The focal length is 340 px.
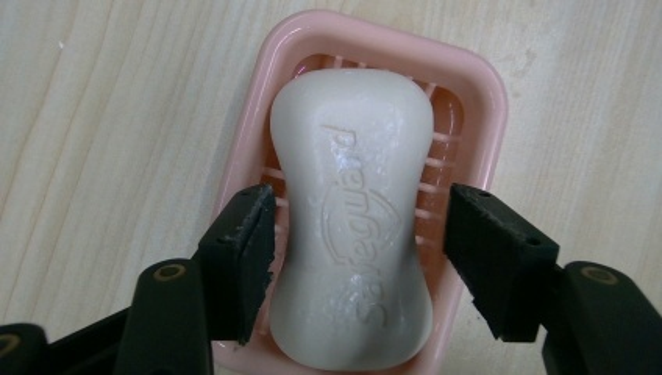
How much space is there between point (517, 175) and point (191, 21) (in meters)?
0.151

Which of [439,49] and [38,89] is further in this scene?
[38,89]

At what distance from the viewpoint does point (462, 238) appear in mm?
86

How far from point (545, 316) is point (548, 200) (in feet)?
0.303

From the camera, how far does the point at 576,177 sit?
14.4 centimetres

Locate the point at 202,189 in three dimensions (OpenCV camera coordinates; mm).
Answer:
(-53, 1, 140)

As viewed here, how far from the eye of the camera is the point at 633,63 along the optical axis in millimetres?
145

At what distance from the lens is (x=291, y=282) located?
0.086m

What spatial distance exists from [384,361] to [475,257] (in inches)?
1.75

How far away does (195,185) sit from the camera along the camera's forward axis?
0.459 ft

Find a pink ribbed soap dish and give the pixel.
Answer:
[478, 94]

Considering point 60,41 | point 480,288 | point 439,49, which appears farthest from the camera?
point 60,41

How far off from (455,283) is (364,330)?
0.034 meters

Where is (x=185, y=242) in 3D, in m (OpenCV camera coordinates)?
(-0.061, 0.023, 0.140)

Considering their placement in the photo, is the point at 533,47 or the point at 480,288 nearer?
the point at 480,288

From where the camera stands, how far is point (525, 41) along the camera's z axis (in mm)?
143

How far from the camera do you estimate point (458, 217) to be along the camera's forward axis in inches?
3.49

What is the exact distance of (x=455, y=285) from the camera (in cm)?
10.9
